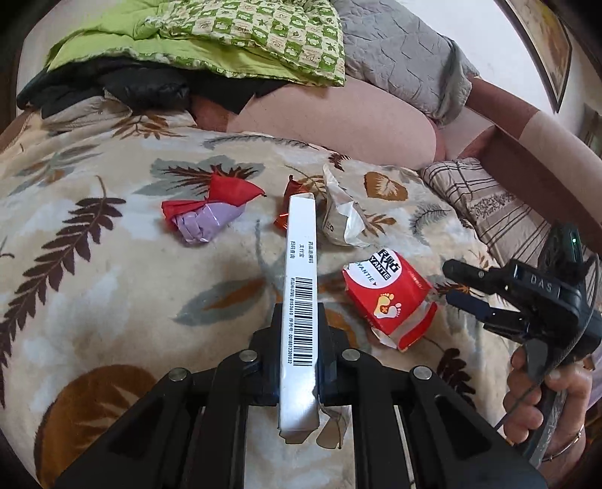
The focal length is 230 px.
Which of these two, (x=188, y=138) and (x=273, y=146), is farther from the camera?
(x=273, y=146)

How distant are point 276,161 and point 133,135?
25.1 cm

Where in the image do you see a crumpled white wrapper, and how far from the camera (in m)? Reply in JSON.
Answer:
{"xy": [341, 218], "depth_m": 0.220}

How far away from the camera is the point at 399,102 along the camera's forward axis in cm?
55.4

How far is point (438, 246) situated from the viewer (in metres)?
0.342

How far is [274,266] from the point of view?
7.71 inches

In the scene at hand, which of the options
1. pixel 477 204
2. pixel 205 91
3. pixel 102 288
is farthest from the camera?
pixel 477 204

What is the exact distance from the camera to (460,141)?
0.622m

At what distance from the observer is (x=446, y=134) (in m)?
0.660

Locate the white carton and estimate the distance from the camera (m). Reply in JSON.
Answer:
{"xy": [299, 301], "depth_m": 0.088}

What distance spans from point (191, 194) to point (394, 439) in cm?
25.5

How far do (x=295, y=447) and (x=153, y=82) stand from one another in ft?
1.641

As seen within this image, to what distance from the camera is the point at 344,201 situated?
237mm

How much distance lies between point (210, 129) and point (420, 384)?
52.4cm

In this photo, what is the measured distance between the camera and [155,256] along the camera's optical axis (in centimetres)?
15.8

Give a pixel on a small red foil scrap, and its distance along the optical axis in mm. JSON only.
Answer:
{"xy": [291, 188], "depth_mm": 233}

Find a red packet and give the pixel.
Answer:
(389,297)

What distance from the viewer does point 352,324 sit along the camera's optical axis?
18.4cm

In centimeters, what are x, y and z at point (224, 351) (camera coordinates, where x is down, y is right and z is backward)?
(6.4, -4.8, -13.2)

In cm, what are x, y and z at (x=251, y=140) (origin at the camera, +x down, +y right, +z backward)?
(-20.2, -8.8, -38.5)
